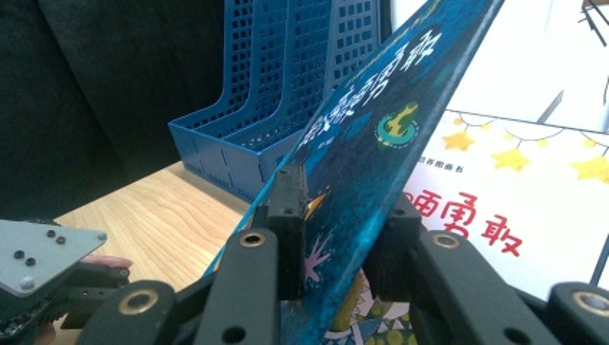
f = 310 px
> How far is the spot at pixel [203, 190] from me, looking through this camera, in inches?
19.1 inches
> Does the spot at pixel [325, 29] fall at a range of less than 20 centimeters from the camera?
nope
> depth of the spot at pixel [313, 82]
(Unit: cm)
49.5 centimeters
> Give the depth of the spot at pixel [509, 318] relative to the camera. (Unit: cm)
5.0 centimeters
